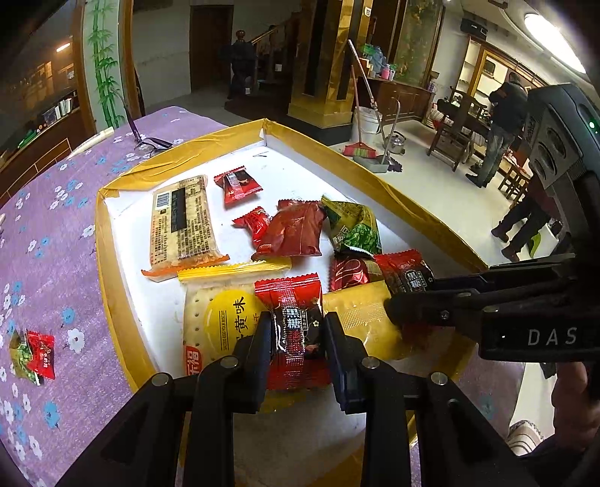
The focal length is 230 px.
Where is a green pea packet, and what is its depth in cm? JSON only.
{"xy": [353, 222], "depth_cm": 17.0}
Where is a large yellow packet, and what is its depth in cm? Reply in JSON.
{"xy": [359, 305], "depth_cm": 12.9}
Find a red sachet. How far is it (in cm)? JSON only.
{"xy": [299, 364], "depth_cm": 10.6}
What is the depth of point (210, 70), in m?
3.12
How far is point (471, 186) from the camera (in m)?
2.06
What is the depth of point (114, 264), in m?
0.15
